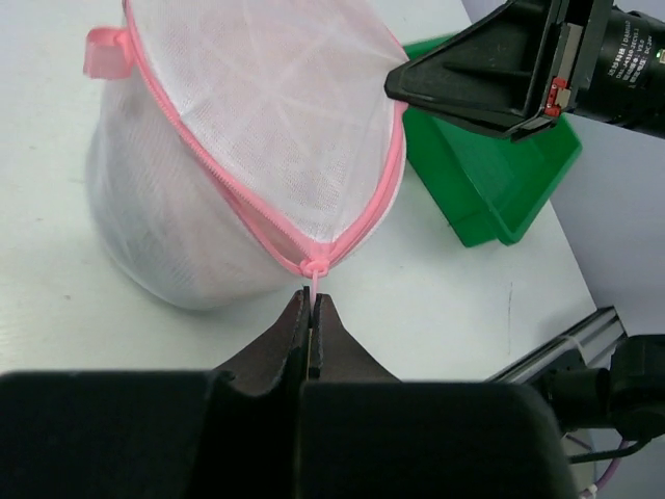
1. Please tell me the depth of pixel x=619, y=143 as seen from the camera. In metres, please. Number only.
0.626
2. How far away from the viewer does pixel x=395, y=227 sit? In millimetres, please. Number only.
427
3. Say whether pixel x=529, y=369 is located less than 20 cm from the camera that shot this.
No.
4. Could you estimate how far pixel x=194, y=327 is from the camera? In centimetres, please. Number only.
27.5
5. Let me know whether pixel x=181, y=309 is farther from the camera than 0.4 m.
No.
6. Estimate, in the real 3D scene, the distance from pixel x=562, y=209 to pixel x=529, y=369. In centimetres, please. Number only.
35.8
